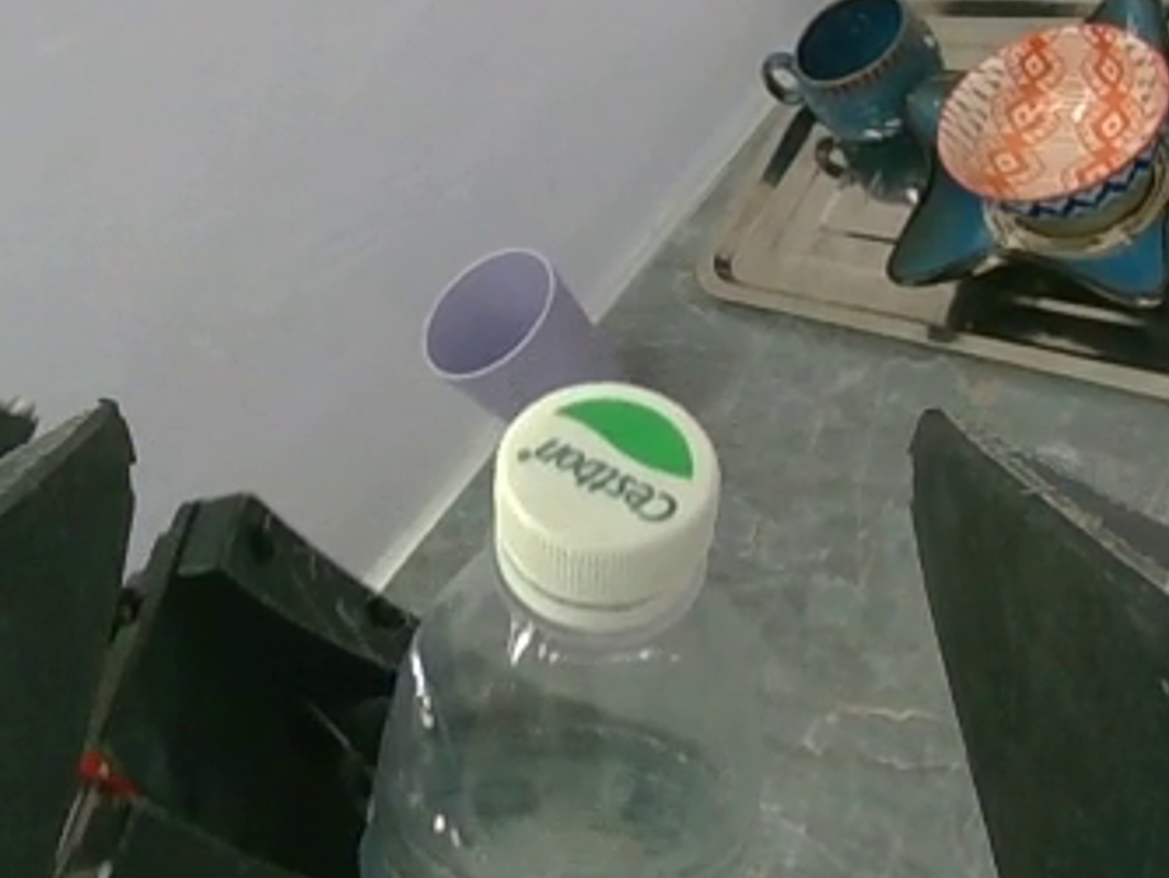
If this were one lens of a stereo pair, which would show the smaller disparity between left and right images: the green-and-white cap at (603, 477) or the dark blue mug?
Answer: The dark blue mug.
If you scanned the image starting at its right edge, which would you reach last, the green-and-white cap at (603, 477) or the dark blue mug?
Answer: The green-and-white cap.
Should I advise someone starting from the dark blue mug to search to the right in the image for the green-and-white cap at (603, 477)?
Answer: No.
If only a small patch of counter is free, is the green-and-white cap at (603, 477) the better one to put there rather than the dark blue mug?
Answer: Yes.
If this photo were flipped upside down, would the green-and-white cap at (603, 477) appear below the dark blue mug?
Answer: No.
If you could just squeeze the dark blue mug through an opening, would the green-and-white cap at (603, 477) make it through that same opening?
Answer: Yes.
